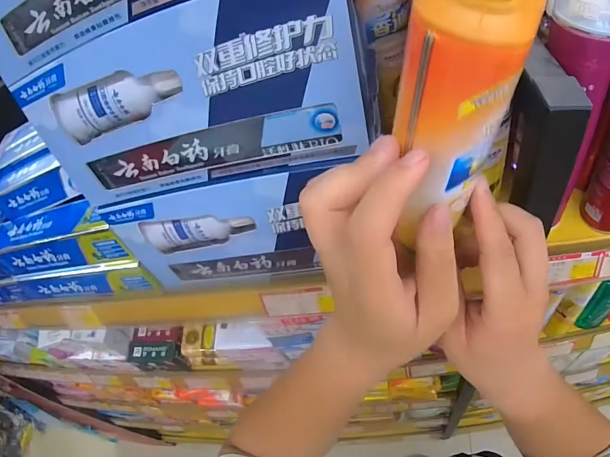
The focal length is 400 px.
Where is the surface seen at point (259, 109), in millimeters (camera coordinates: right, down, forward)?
(-30, -74, 243)

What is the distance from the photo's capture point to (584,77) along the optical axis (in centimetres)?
21.1

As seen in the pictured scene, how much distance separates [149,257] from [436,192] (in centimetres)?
28.0

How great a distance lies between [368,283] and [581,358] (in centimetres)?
72.5

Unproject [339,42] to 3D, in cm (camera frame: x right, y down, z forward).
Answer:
(1.5, -10.2, 20.4)

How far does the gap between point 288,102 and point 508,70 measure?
0.440 feet

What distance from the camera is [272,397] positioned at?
1.084 ft

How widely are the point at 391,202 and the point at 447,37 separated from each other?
7.2 cm

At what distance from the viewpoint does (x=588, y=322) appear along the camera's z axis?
1.627 ft

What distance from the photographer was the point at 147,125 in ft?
0.824

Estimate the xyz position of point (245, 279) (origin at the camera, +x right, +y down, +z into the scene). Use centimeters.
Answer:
(-5.9, 4.8, 38.8)

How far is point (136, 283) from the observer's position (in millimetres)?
400

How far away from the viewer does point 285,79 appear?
8.88 inches

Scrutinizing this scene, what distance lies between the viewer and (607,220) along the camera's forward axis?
12.08 inches

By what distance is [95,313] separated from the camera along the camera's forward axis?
1.463 ft

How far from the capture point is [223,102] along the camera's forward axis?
23.9 cm
